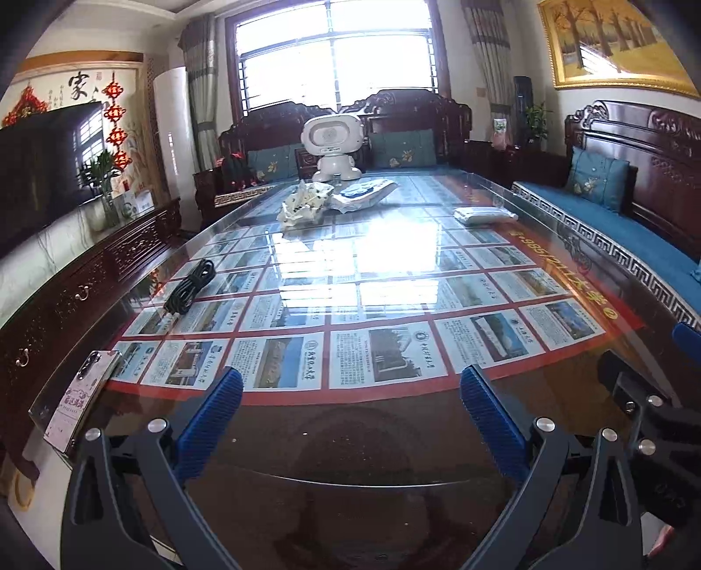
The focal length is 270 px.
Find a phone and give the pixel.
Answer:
[83,394]

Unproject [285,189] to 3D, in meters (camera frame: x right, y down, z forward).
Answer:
(-0.279, -0.433, 1.051)

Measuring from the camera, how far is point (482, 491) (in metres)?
0.12

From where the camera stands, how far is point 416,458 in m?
0.15

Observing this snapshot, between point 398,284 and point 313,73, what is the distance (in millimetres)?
2539

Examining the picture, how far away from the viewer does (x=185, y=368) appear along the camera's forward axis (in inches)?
9.11

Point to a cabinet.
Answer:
(87, 280)

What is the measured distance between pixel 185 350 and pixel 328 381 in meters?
0.17

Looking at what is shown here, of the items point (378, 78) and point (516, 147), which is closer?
point (516, 147)

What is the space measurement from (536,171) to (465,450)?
182.9 centimetres

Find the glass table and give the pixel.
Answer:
(350, 438)

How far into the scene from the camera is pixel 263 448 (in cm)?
16.3

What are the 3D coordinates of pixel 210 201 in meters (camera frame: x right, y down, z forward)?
(-1.087, -0.701, 1.783)

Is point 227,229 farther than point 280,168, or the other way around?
point 280,168

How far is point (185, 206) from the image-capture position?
6.351 ft

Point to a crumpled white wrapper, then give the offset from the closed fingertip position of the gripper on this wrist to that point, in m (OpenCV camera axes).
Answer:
(302, 204), offset (-0.111, -0.232, 0.440)

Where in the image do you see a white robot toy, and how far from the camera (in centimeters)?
(334, 147), 100.4 centimeters

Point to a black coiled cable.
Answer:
(190,285)

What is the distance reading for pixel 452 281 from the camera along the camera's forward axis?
327mm

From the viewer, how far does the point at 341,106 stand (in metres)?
1.98

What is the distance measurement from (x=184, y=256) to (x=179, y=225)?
157.3 centimetres

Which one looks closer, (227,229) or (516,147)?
(227,229)

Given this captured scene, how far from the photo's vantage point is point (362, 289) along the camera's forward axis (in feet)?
1.09
